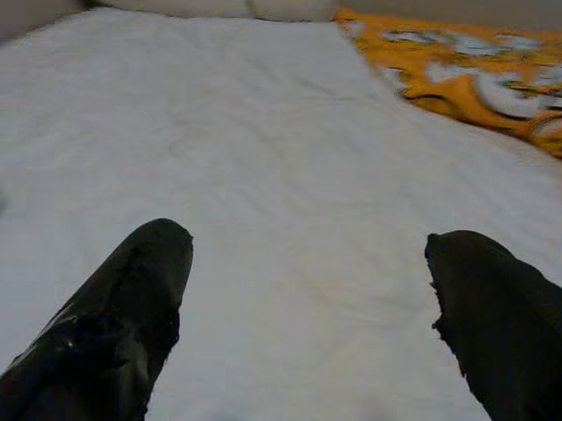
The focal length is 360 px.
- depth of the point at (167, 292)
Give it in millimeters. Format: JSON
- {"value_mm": 82}
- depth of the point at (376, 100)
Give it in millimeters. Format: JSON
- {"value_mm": 621}
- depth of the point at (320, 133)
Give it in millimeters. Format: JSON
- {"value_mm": 515}
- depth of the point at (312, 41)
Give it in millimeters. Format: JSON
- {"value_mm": 888}
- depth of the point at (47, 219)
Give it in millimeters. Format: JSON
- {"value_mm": 336}
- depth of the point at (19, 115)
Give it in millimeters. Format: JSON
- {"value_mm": 486}
